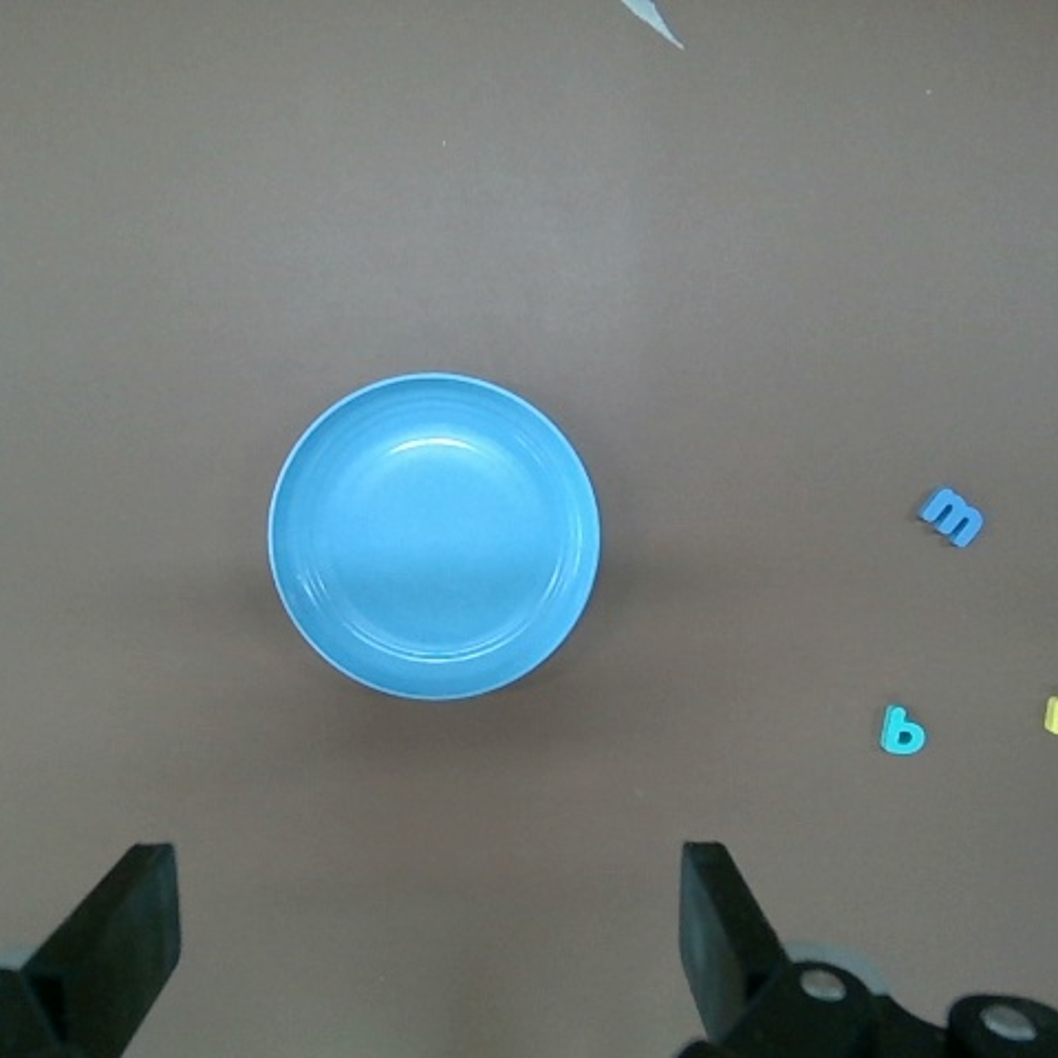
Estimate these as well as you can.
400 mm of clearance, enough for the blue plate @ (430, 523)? yes
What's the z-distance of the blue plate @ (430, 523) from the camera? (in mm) 528 mm or so.
